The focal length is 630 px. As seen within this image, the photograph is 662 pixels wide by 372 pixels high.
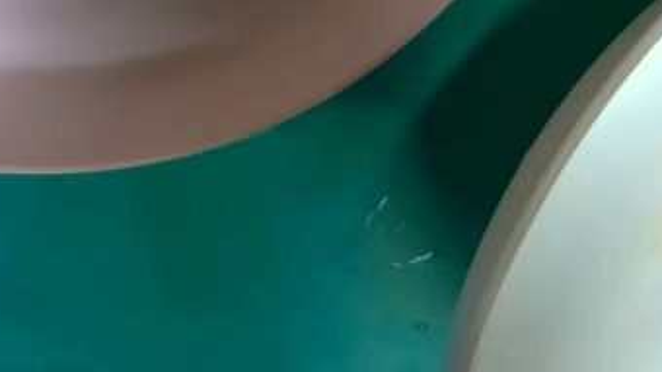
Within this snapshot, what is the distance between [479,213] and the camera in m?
0.140

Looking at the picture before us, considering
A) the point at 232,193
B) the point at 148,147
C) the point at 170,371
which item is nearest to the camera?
the point at 148,147

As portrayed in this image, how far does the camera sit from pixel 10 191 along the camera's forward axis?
0.479 ft

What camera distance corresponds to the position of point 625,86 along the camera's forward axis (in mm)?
92

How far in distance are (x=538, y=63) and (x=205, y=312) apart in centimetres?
9.6

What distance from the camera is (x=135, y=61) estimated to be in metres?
0.125

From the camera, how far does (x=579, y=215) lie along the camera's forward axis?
0.096 m

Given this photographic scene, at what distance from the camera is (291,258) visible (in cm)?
14.9

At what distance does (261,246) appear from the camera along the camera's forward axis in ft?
0.485

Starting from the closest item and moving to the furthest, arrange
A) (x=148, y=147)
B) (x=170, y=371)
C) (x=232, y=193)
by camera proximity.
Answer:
1. (x=148, y=147)
2. (x=232, y=193)
3. (x=170, y=371)

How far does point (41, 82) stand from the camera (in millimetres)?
126

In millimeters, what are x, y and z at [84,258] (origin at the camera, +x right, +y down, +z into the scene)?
(-54, 16, 152)

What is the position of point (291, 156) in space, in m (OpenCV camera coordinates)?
(-0.008, -0.006, 0.138)

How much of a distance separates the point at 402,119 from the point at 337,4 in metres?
0.028

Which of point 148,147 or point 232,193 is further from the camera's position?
point 232,193

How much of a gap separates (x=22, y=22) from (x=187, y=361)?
8.5 cm

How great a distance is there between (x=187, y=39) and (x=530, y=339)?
0.268 feet

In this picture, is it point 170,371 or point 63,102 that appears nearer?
point 63,102

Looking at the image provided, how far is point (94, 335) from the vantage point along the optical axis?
0.162 metres

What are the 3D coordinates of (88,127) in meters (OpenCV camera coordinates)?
(-0.042, -0.010, 0.120)

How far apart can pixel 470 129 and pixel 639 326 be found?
0.052 metres

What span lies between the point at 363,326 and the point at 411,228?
30 mm

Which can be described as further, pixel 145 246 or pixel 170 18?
pixel 145 246
